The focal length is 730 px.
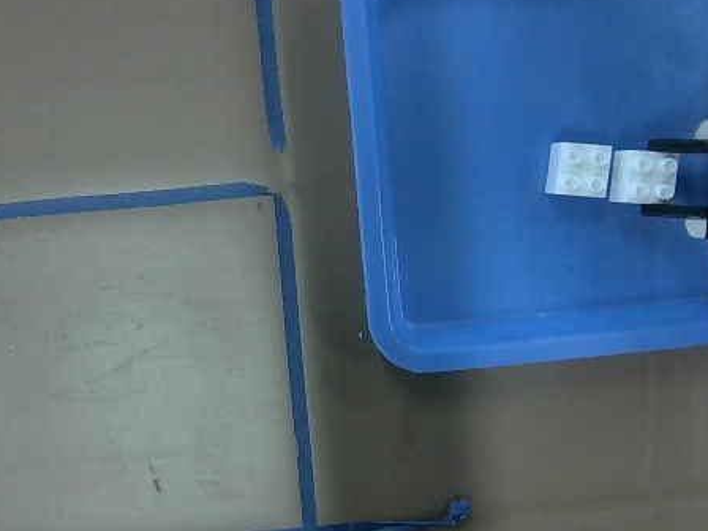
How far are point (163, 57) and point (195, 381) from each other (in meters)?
0.213

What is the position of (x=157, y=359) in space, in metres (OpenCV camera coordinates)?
(-0.132, 0.063, 0.483)

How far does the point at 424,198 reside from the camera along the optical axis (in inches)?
18.98

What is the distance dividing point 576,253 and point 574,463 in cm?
14.7

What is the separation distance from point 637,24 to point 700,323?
19.5 centimetres

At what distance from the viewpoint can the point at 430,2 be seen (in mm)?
466

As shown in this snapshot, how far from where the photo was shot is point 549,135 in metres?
0.484

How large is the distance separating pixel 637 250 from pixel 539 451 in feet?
0.496

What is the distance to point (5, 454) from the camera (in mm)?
482

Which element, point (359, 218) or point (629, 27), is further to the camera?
point (629, 27)

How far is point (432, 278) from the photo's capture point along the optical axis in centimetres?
49.0

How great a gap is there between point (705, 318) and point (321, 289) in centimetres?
24.9

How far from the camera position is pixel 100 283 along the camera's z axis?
1.551 ft

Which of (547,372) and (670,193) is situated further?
(547,372)

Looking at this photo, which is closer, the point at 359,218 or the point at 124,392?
the point at 359,218

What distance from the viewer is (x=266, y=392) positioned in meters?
0.492

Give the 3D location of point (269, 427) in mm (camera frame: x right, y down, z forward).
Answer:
(-58, 111, 495)

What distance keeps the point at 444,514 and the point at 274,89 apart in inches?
12.30

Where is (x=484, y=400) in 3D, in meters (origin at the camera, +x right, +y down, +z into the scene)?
(0.089, 0.092, 0.505)

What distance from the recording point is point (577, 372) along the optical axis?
0.508 m

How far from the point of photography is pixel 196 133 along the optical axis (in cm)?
46.6
